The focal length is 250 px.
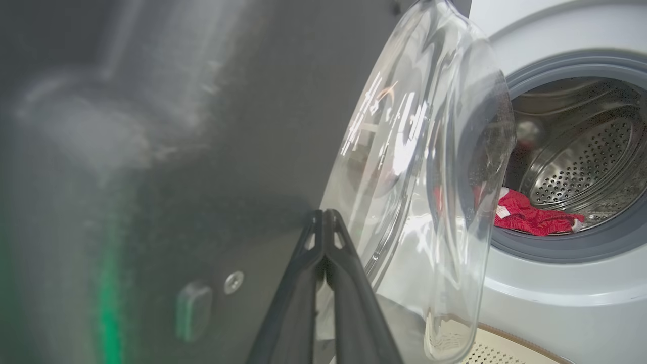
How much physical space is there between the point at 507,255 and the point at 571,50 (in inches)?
13.60

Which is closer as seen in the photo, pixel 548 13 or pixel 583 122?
pixel 548 13

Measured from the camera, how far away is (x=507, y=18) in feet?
1.031

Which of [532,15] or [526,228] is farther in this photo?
[526,228]

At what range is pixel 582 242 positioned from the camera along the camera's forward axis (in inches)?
15.41

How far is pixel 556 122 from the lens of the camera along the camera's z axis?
57.4 centimetres

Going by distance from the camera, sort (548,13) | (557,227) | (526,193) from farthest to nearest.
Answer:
(526,193)
(557,227)
(548,13)

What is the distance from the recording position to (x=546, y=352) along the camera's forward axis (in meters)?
0.447

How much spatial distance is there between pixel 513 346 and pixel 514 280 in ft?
0.454

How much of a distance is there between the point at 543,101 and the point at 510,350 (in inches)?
21.71

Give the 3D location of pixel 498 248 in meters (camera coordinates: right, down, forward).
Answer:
(0.329, 0.138, 0.453)

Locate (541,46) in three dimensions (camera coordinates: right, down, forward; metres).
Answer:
(0.298, -0.176, 0.321)

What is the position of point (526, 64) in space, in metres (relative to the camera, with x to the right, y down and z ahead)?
(0.286, -0.155, 0.333)

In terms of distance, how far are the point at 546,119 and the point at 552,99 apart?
0.178 feet

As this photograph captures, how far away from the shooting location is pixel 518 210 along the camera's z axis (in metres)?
0.487

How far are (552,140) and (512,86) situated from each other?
0.391 meters

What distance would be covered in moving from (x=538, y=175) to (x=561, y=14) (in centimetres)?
48.4

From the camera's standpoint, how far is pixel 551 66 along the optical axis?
32.2 centimetres

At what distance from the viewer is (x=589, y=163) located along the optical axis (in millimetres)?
571

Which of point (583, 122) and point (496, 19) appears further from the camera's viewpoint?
point (583, 122)

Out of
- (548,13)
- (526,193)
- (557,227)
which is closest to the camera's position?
(548,13)

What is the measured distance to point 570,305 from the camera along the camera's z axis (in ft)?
1.322

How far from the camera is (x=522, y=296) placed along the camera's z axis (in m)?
0.444
